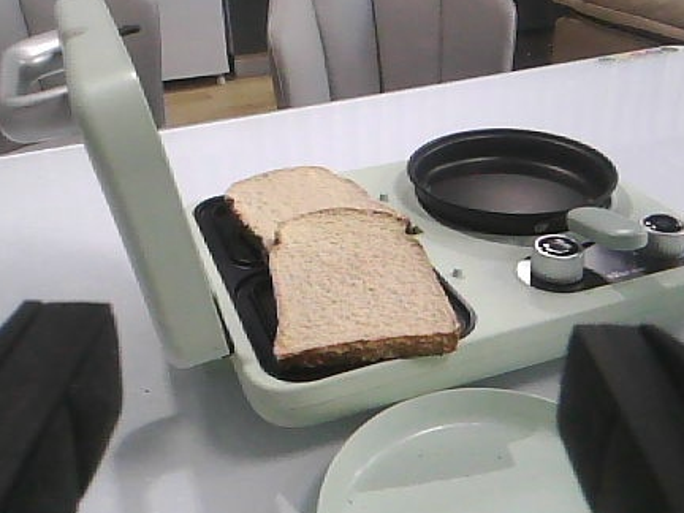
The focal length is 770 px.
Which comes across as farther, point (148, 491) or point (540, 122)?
point (540, 122)

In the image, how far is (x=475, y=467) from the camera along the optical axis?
45.2cm

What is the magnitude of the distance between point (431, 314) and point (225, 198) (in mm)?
220

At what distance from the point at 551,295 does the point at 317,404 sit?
16.8cm

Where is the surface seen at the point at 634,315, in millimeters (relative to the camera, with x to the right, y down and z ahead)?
(188, 38, 507)

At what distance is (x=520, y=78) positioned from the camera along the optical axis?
1.056 meters

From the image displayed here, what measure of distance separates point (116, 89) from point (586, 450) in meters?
0.283

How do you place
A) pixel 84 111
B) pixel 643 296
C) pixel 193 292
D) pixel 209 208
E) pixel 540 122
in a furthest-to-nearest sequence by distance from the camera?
pixel 540 122 → pixel 209 208 → pixel 643 296 → pixel 193 292 → pixel 84 111

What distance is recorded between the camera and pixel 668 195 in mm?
742

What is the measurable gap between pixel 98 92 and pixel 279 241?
203 mm

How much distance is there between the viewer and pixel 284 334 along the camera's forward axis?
17.60 inches

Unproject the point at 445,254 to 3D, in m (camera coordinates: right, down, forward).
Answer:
(0.073, -0.002, 0.549)

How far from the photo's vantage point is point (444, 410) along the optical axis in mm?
476

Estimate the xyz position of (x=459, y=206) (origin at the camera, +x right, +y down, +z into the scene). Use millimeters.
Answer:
(87, -37, 570)

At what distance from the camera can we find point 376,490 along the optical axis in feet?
1.443

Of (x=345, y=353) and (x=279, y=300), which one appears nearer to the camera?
(x=345, y=353)

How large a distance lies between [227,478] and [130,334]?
16.2cm

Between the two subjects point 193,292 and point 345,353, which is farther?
point 345,353

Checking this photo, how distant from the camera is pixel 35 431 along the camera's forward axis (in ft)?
0.275

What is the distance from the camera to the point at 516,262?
21.12 inches

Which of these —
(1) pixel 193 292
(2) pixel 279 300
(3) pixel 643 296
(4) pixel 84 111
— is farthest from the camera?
(3) pixel 643 296

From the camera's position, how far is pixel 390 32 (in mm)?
1470
